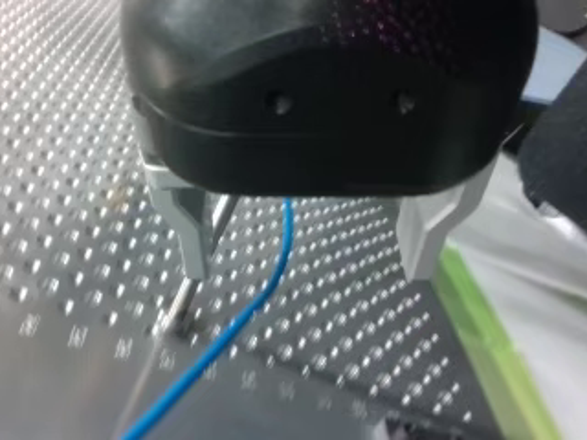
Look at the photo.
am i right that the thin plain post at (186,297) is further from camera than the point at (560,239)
No.
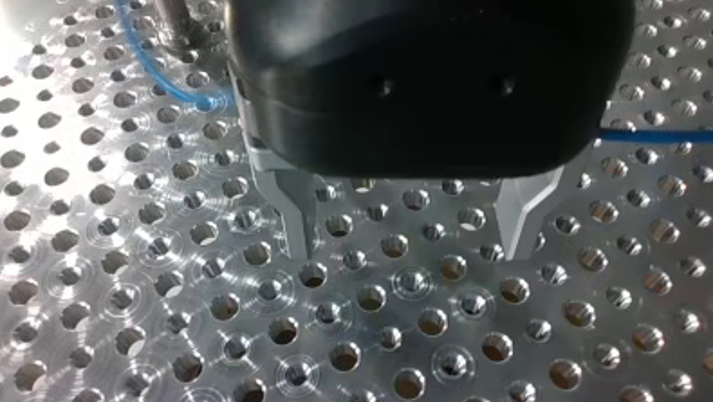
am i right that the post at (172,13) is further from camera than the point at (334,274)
Yes.
